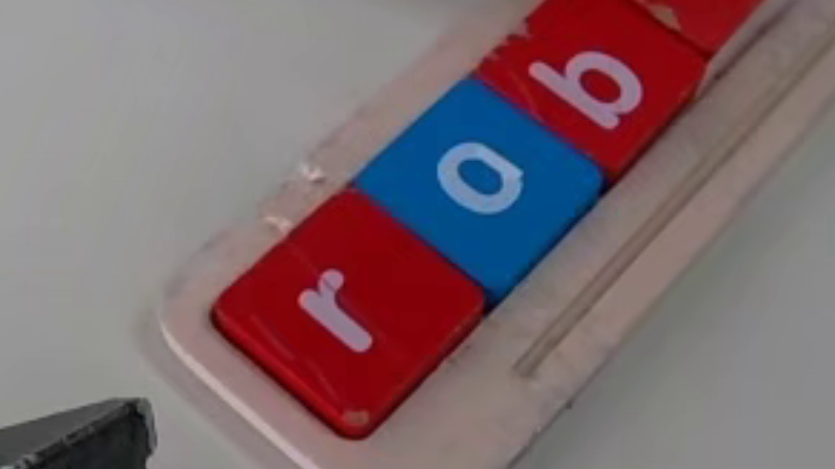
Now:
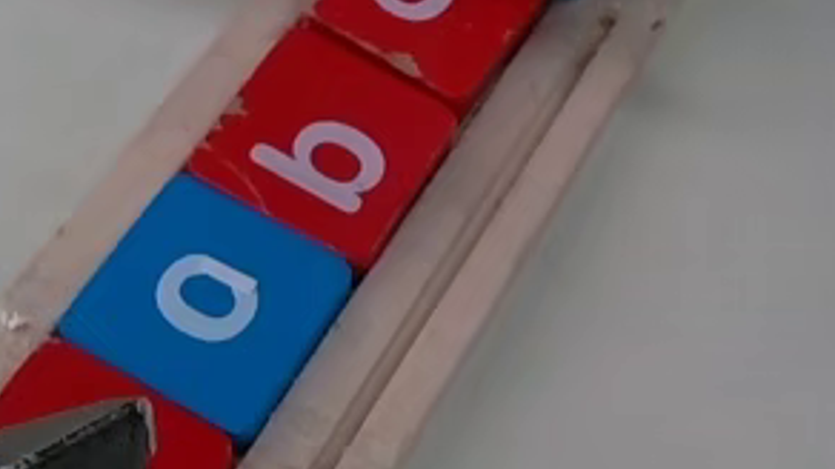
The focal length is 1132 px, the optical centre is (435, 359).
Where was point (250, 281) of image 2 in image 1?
[516, 171]
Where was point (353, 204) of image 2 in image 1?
[611, 122]
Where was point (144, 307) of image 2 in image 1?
[426, 177]
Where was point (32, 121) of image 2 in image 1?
[344, 21]
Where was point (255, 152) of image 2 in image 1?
[533, 68]
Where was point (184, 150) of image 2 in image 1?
[474, 58]
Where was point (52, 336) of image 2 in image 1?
[348, 187]
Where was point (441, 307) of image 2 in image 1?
[672, 226]
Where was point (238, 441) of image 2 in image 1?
[490, 298]
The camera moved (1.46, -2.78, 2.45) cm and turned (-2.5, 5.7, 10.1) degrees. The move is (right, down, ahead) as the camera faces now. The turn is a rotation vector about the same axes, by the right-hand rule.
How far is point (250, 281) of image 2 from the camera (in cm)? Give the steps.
In image 1: (516, 171)
Lens distortion: small
With the camera's turn undone = (516, 171) rotated by (2.5, -5.7, -10.1) degrees = (365, 119)
Disparity in y = 119 - 281 = -162 px
Pixels from centre = 119 - 359 = -240 px
Depth = (focal length × move down - pixels from centre × move ahead) / disparity = (1132 × (-2.78) - (-240) × 2.45) / (-162) = (-3146.96 - (-588)) / (-162) = -2558.96 / (-162) = 15.8 cm
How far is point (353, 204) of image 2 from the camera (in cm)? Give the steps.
In image 1: (611, 122)
Lens distortion: small
With the camera's turn undone = (611, 122) rotated by (2.5, -5.7, -10.1) degrees = (450, 55)
Disparity in y = 55 - 204 = -149 px
Pixels from centre = 55 - 359 = -304 px
Depth = (focal length × move down - pixels from centre × move ahead) / disparity = (1132 × (-2.78) - (-304) × 2.45) / (-149) = (-3146.96 - (-744.8)) / (-149) = -2402.16 / (-149) = 16.1 cm
